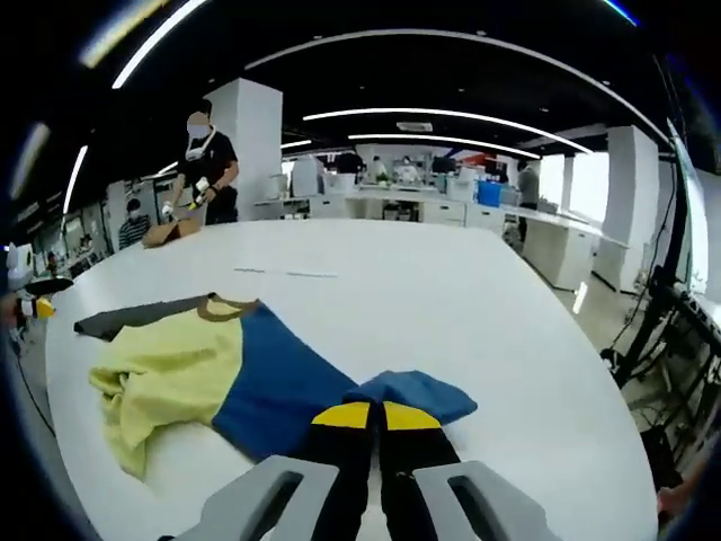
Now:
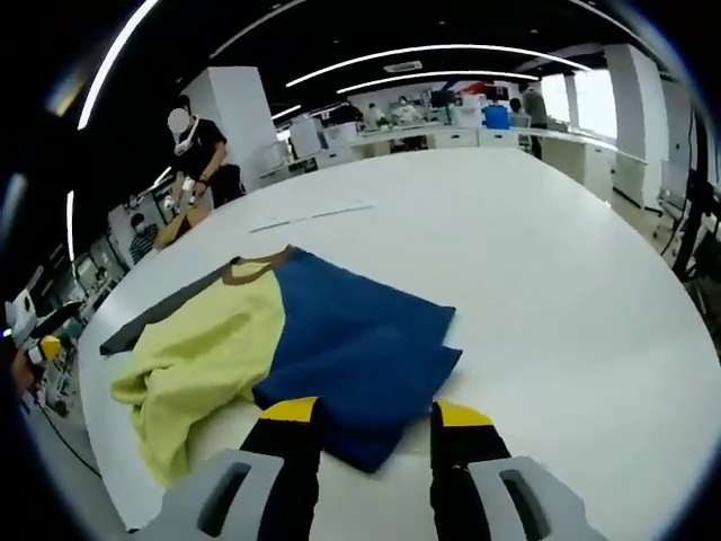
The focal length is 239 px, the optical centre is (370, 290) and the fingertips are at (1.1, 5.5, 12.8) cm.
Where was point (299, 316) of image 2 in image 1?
[251, 366]
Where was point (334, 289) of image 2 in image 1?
[283, 351]
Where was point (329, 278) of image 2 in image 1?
[282, 341]
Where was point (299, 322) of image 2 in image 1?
[250, 372]
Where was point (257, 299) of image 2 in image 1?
[223, 340]
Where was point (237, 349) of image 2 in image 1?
[200, 379]
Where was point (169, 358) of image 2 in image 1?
[144, 366]
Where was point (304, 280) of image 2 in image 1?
[263, 336]
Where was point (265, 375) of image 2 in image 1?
[218, 408]
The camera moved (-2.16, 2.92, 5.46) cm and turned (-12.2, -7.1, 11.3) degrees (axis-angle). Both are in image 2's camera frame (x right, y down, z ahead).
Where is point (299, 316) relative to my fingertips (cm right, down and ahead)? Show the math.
Same point in image 1: (251, 366)
Lens distortion: too large to triangulate
Estimated depth: about 20.9 cm
Right of the camera: about -6.4 cm
Down from the camera: about 2.3 cm
From the fingertips = (right, down, depth) - fingertips = (-6.4, 2.3, 20.9) - (1.1, 5.5, 12.8) = (-7.5, -3.2, 8.1) cm
Between the fingers? no
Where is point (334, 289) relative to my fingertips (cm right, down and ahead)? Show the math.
Same point in image 1: (283, 351)
Lens distortion: too large to triangulate
Estimated depth: about 22.8 cm
Right of the camera = (x - centre x) * depth / focal length = (334 - 370) * 22.8 / 239 = -3.4 cm
Down from the camera = (y - centre y) * depth / focal length = (289 - 290) * 22.8 / 239 = -0.1 cm
From the fingertips = (right, down, depth) - fingertips = (-3.4, -0.1, 22.8) - (1.1, 5.5, 12.8) = (-4.5, -5.6, 10.0) cm
Between the fingers? no
